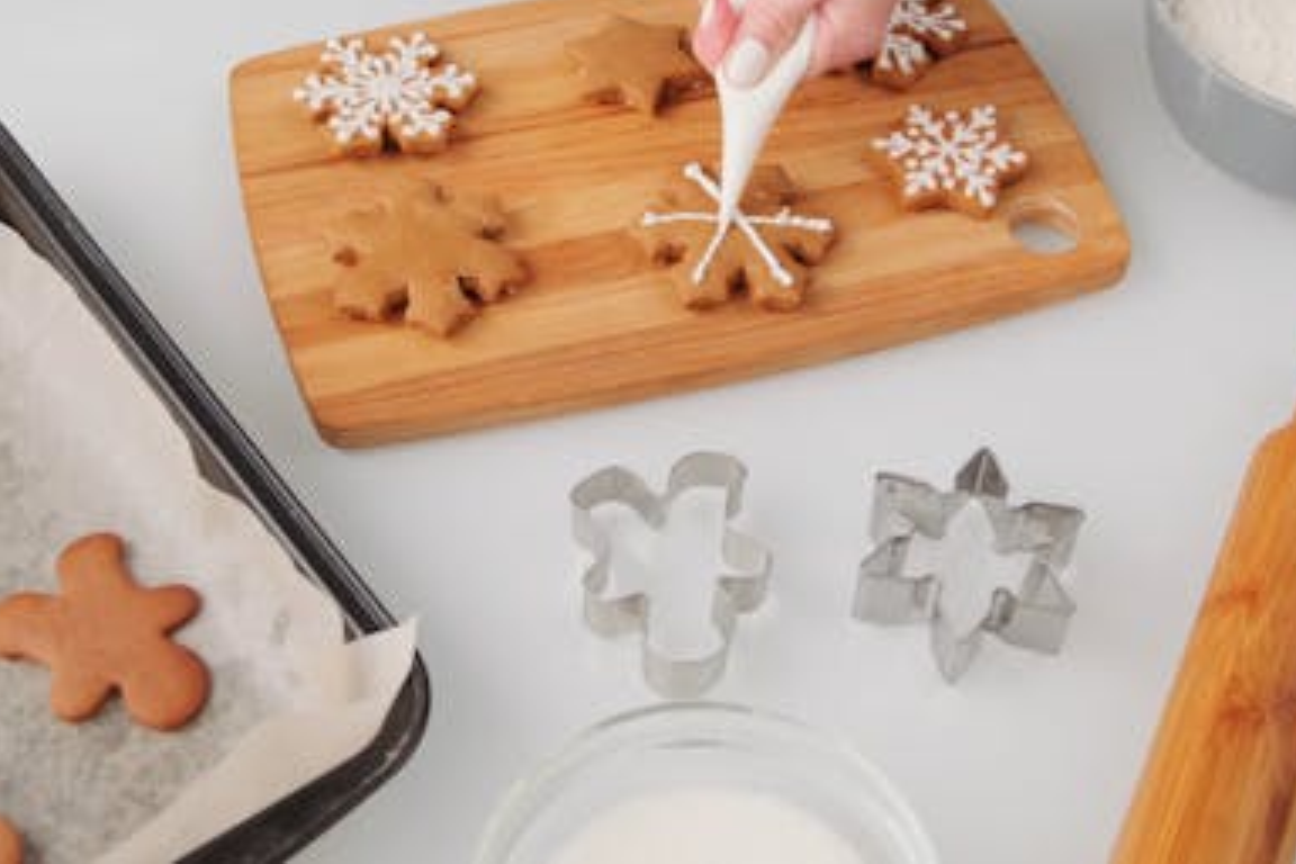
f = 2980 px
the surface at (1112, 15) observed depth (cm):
131.7
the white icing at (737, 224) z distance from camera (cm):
119.0
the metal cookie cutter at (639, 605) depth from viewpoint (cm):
108.1
